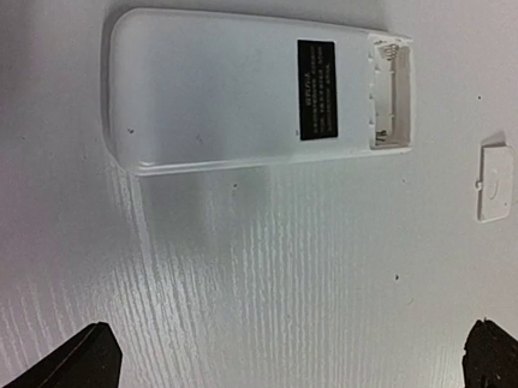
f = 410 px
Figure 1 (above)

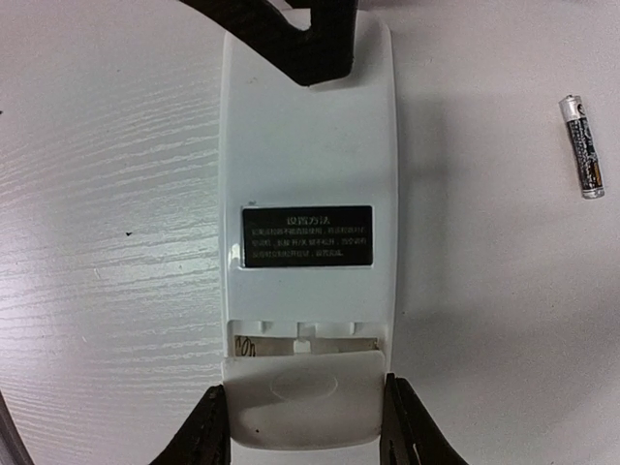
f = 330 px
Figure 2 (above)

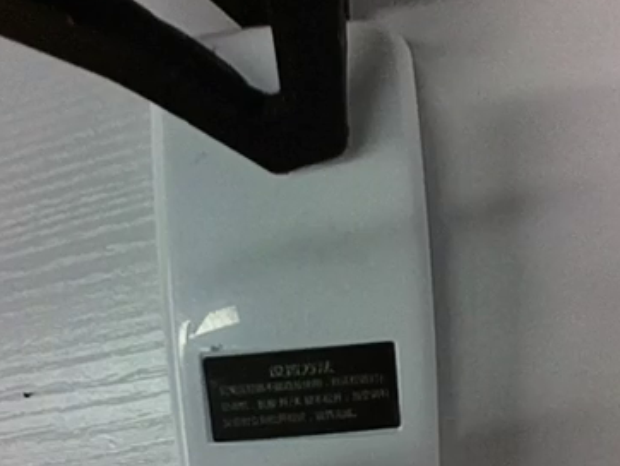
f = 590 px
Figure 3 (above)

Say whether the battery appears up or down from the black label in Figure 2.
up
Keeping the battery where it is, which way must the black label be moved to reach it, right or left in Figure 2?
right
